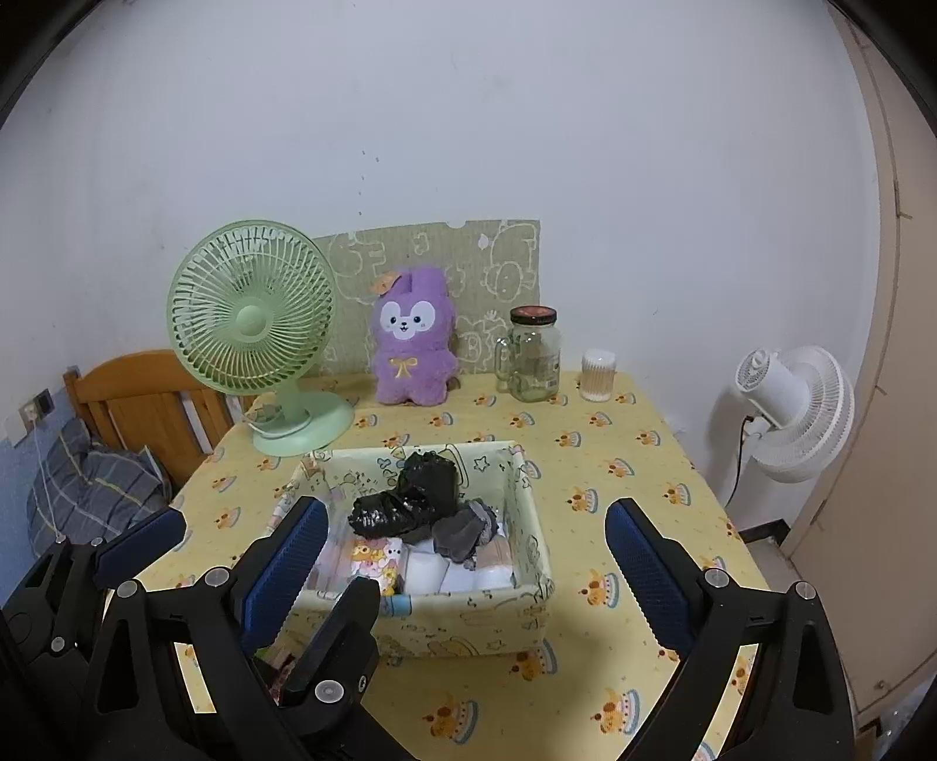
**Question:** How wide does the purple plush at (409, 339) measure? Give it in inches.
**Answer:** I'd say 5.0 in.

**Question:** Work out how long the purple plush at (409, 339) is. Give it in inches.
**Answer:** Estimated 8.7 in.

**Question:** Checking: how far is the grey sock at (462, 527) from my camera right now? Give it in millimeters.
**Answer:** Depth: 288 mm.

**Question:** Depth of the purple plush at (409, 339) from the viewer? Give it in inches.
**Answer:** About 21.2 in from the camera.

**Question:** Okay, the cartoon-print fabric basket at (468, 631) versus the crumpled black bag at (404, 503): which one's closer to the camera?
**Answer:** The cartoon-print fabric basket is nearer.

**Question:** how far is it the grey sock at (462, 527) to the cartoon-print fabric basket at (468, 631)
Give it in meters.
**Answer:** The distance is about 0.101 m.

